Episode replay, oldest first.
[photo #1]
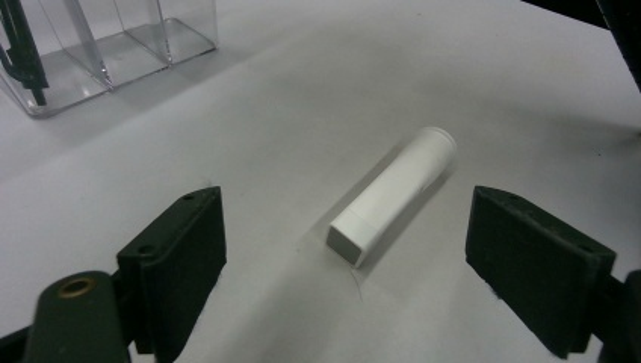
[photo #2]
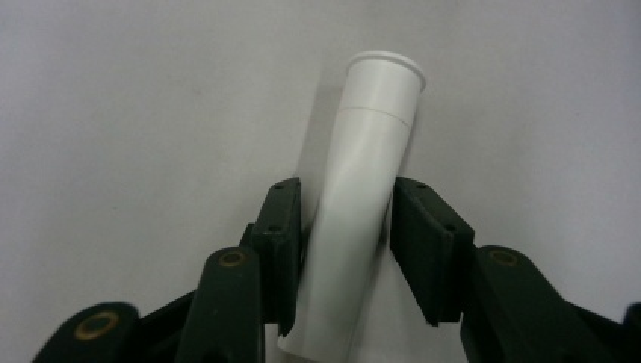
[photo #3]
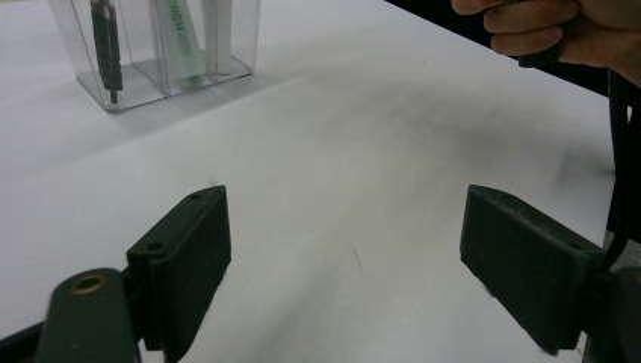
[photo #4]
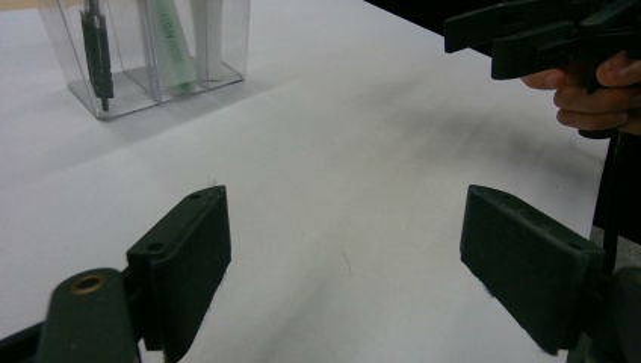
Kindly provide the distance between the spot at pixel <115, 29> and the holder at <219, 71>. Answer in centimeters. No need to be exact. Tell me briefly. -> Best guess: 9 cm.
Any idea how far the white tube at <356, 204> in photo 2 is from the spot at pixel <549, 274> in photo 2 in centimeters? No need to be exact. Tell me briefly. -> Looks like 8 cm.
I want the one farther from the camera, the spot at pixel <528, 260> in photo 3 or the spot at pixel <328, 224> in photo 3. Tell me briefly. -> the spot at pixel <328, 224> in photo 3
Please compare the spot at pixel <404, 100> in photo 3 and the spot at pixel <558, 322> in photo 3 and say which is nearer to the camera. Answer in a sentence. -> That would be the spot at pixel <558, 322> in photo 3.
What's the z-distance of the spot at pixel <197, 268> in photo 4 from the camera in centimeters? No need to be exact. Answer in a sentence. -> Its depth is about 8 cm.
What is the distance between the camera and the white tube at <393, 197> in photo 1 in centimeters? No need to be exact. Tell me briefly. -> Roughly 15 cm from the viewpoint.
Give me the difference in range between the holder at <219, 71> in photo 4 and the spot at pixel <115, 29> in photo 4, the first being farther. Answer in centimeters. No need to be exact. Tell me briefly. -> Around 8 cm deeper.
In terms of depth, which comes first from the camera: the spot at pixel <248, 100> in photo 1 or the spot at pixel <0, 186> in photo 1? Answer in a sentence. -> That's the spot at pixel <0, 186> in photo 1.
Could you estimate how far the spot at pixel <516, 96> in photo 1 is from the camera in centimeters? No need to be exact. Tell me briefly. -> About 27 cm.
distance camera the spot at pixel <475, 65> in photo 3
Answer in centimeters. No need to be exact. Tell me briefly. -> Close to 43 cm.
